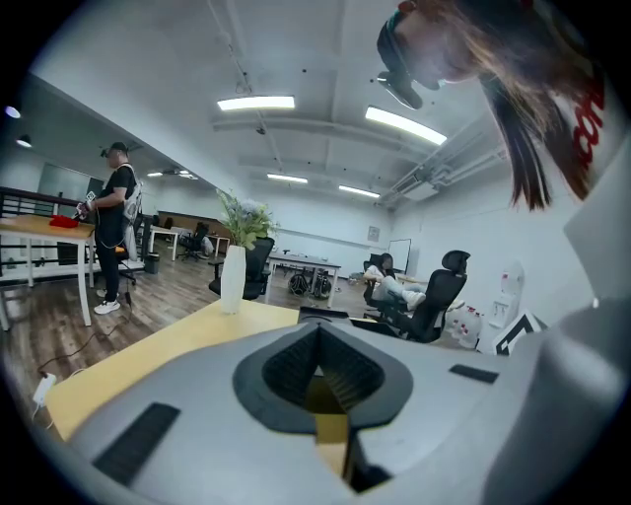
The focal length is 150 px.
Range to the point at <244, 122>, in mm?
approximately 2519 millimeters
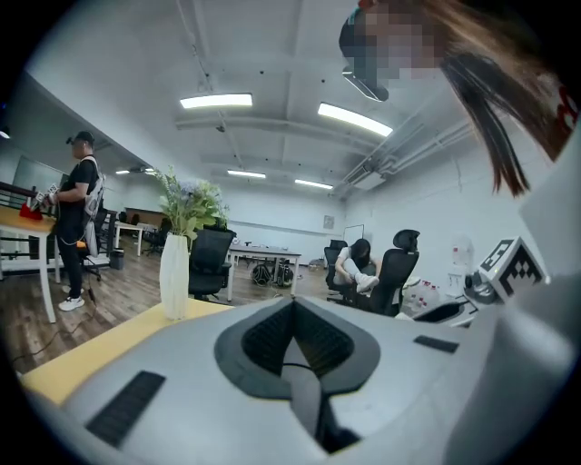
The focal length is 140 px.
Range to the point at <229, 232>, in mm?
approximately 1588 millimeters
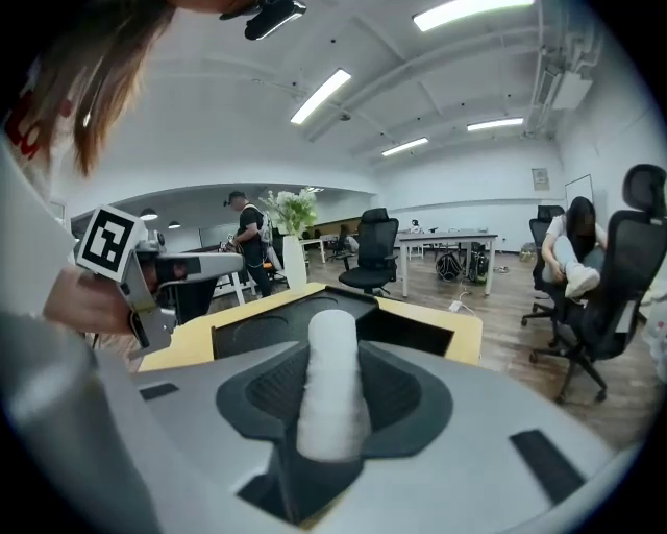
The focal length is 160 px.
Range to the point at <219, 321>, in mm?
approximately 387 millimeters
